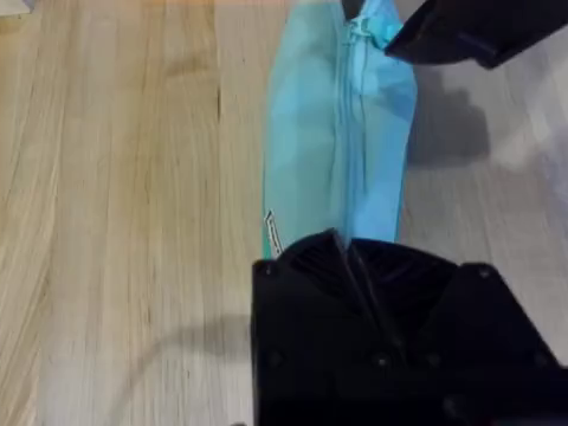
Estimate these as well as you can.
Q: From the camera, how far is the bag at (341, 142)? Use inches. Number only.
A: 9.5
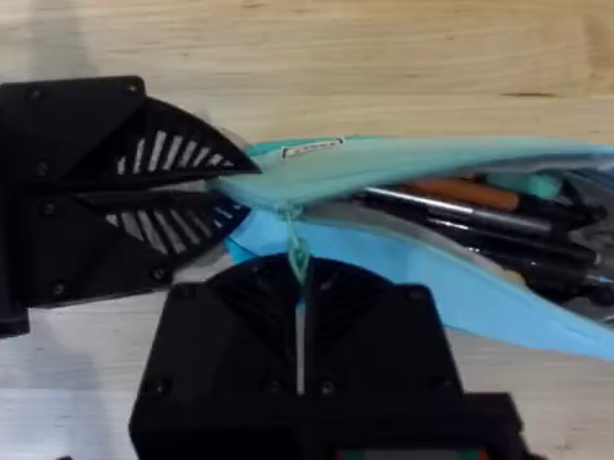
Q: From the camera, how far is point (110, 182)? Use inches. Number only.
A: 7.2
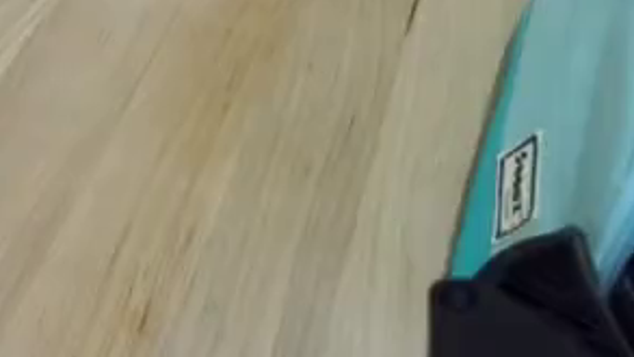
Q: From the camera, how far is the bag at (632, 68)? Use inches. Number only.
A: 7.9
